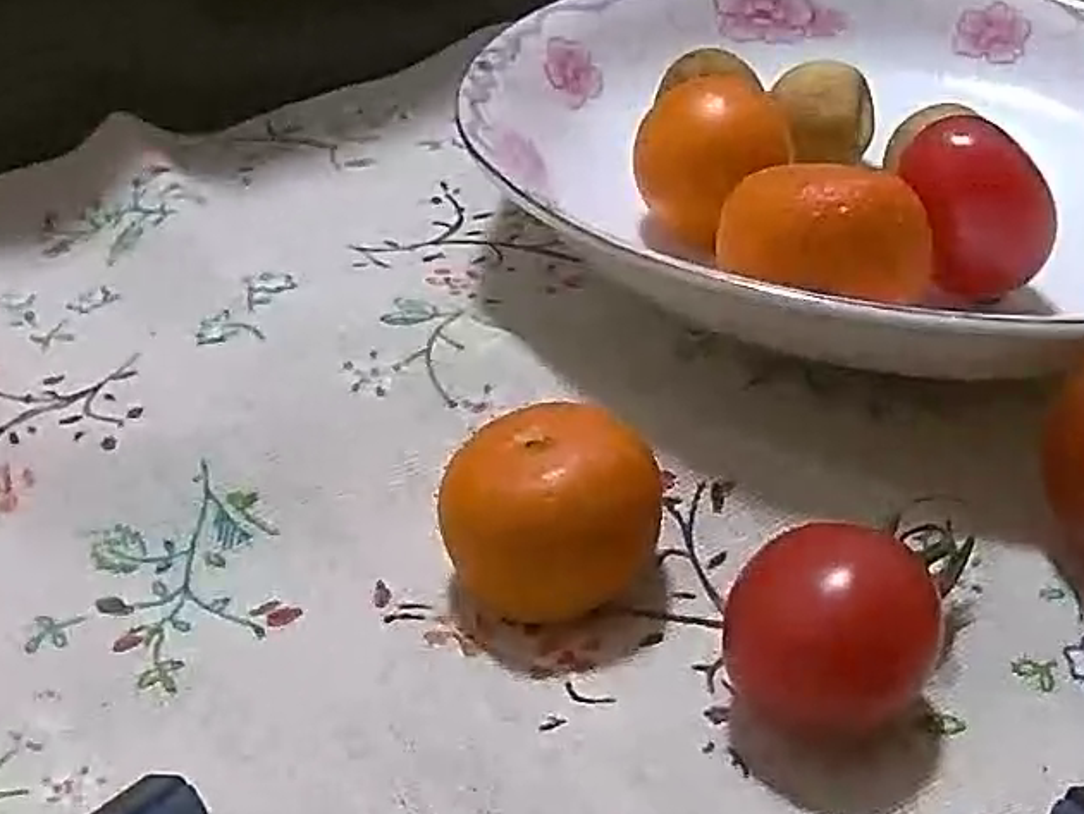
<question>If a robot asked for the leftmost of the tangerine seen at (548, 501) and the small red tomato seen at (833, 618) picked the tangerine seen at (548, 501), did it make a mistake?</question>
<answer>No</answer>
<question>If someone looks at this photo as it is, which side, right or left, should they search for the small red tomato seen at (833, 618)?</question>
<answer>Right</answer>
